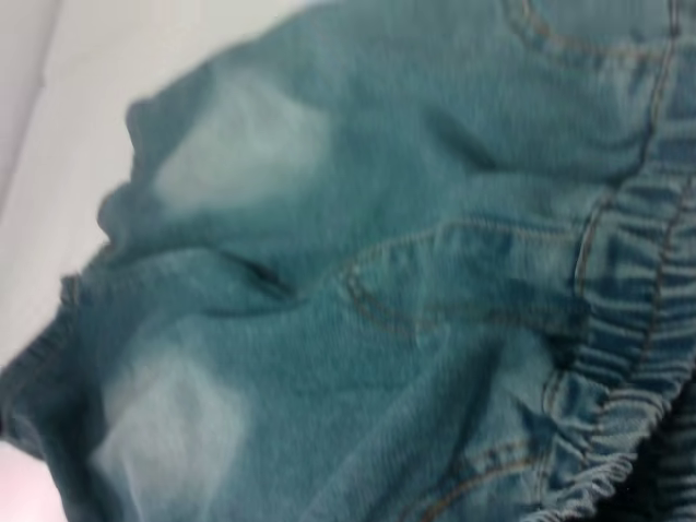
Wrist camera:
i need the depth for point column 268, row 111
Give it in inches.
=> 17in
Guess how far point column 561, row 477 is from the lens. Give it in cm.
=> 22cm
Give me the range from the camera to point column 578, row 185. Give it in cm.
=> 24cm
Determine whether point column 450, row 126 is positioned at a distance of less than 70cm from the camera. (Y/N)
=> Y
